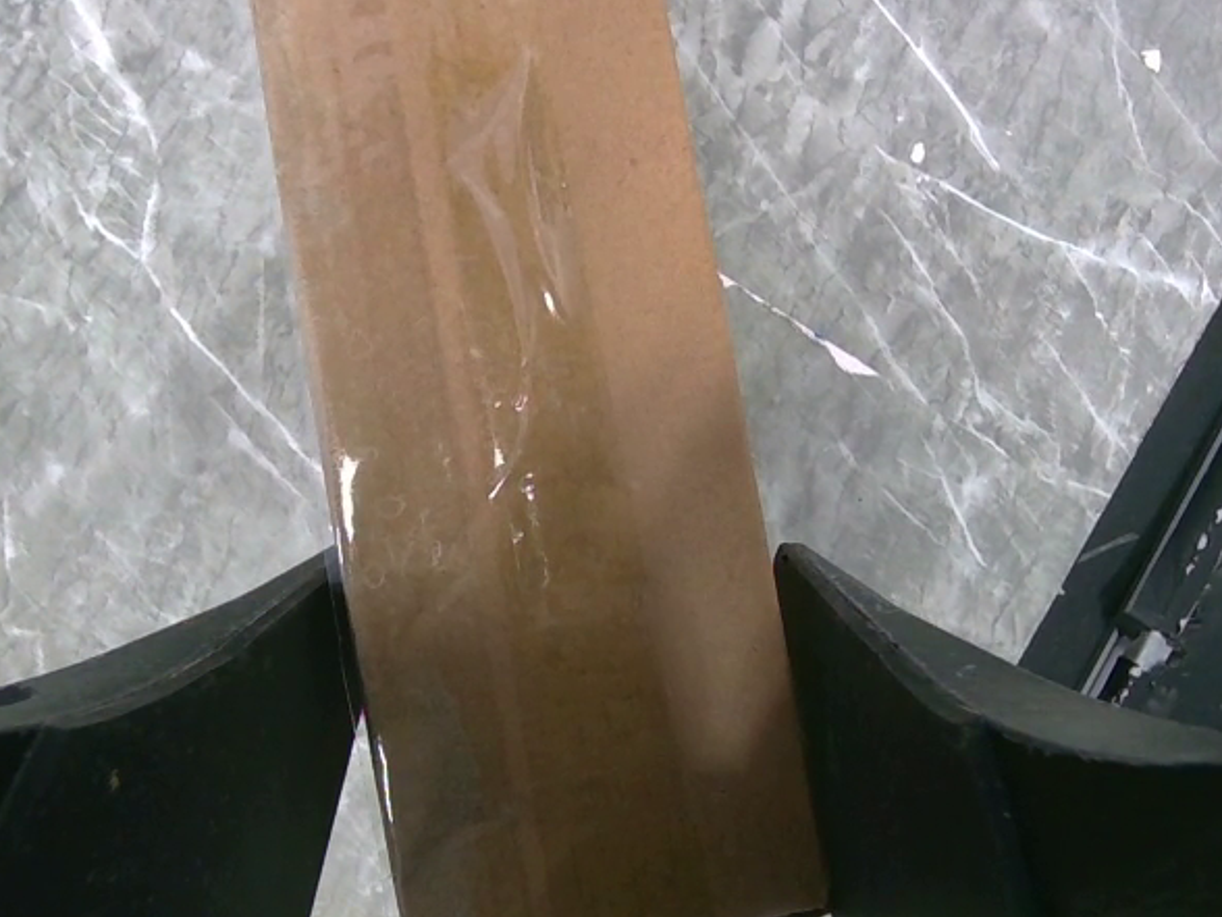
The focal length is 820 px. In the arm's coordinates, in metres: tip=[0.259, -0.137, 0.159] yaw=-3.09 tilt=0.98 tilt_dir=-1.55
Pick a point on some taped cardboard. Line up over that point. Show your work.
Taped cardboard: pixel (545, 510)
Going straight down, the gripper lands at: (578, 559)
Gap right in the image: about -0.005 m
Gap up in the image: about 0.007 m
Image right, in the arm's axes = (cos(yaw), sin(yaw)) = (cos(-3.09), sin(-3.09)) = (-0.999, -0.052)
Image up, in the arm's axes = (-sin(yaw), cos(yaw)) = (0.052, -0.999)
Move = gap right * image right + gap up * image up = -0.005 * (-0.999, -0.052) + 0.007 * (0.052, -0.999) = (0.005, -0.007) m
Goal = tip + move = (0.259, -0.137) + (0.005, -0.007) = (0.264, -0.144) m
Distance to move = sqrt(0.005^2 + (-0.007)^2) = 0.009 m
Lined up already (within 0.02 m)? 0.009 < 0.02, so yes
